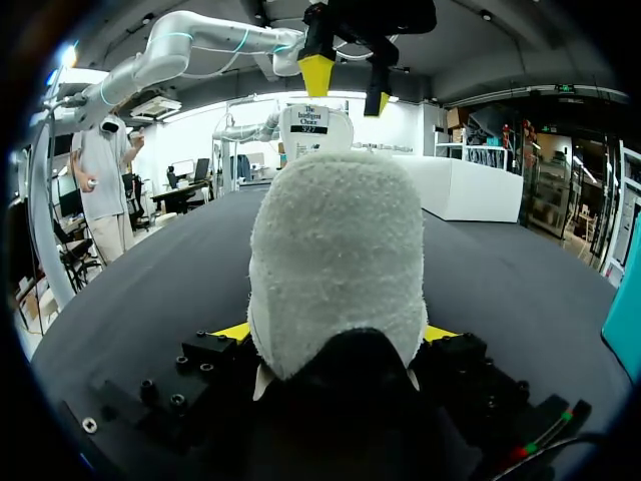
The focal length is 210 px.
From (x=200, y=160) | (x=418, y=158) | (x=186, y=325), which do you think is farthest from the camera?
(x=200, y=160)

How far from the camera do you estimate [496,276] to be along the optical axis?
0.21 metres

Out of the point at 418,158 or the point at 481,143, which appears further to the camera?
the point at 481,143

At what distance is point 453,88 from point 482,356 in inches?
204.23

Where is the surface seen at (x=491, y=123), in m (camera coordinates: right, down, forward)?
(2.430, -1.915, 2.181)

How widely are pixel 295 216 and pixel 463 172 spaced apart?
0.46m

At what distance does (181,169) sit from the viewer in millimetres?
3947

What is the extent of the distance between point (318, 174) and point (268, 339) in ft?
0.20

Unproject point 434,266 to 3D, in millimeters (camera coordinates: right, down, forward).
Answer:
(121, 24, 238)

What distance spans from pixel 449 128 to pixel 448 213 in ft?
16.39

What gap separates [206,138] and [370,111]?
542.3 cm

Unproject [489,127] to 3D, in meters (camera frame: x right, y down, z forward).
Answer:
(2.407, -1.859, 2.239)

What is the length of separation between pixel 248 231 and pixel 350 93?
493.1 cm

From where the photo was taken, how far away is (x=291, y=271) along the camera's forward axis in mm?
66

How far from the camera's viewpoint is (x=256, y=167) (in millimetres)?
3972

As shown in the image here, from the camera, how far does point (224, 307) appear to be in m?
0.16

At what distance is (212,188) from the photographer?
197.2cm

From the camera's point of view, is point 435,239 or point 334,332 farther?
point 435,239

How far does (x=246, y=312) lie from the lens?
16.0cm

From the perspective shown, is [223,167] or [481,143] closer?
[223,167]

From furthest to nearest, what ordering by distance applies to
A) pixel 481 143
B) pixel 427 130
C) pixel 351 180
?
pixel 427 130 → pixel 481 143 → pixel 351 180

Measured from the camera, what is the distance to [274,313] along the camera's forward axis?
67 millimetres

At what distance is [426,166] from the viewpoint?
0.48 metres
